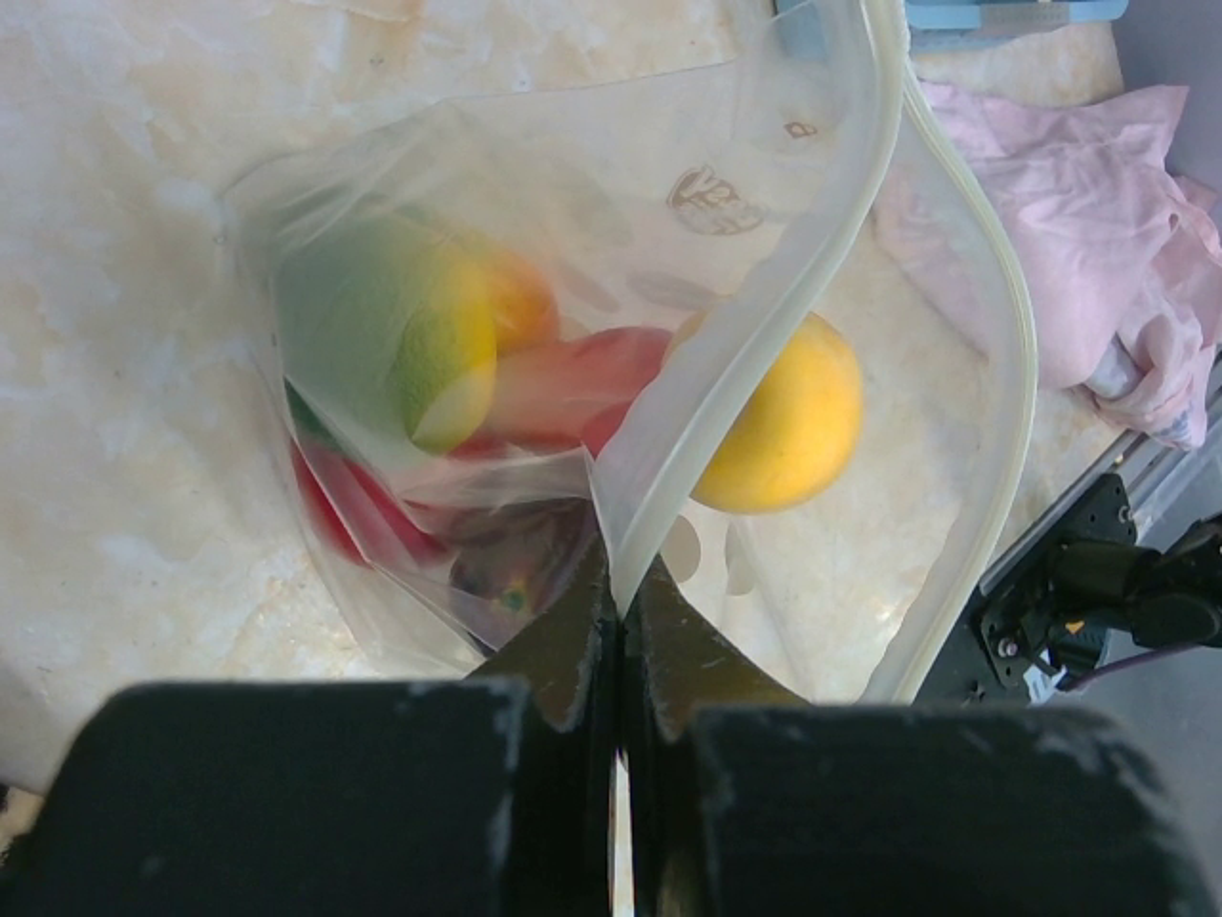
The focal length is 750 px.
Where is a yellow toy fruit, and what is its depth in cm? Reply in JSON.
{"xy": [791, 440], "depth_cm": 19.0}
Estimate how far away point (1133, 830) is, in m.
0.03
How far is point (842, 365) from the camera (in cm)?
19.9
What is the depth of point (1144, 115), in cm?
53.9
